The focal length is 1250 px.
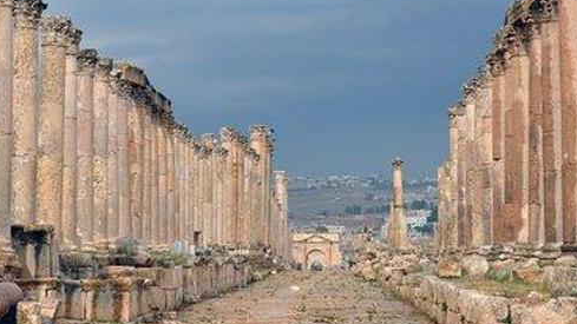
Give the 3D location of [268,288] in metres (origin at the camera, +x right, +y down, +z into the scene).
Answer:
(-0.76, 4.77, 47.35)

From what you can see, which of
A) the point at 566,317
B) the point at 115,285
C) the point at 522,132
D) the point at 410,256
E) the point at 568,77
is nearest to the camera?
the point at 566,317

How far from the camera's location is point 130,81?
41053 millimetres

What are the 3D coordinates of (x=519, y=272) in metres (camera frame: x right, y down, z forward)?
(4.95, 2.37, 26.85)

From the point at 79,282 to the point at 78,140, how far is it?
38.5ft

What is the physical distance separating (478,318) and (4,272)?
9224mm

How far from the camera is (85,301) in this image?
22.6 m

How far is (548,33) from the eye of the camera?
29673 millimetres

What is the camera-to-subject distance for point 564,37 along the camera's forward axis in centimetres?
2754

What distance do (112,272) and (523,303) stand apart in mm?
12690

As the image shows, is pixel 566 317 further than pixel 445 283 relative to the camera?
No

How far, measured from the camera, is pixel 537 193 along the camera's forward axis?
1253 inches

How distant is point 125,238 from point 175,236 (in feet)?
47.8

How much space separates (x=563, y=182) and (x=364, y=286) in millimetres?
19186

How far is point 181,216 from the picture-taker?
5544 centimetres

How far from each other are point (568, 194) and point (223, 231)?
4218cm

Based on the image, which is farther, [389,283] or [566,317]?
[389,283]

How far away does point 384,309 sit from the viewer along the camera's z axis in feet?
97.7

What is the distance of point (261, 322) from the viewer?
25.4m

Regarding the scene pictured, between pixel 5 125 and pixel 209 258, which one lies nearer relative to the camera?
pixel 5 125

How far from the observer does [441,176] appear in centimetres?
7044

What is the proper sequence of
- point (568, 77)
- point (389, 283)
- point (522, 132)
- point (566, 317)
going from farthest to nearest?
point (389, 283) → point (522, 132) → point (568, 77) → point (566, 317)

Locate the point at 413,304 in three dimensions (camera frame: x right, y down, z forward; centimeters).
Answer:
(307, 351, 3081)
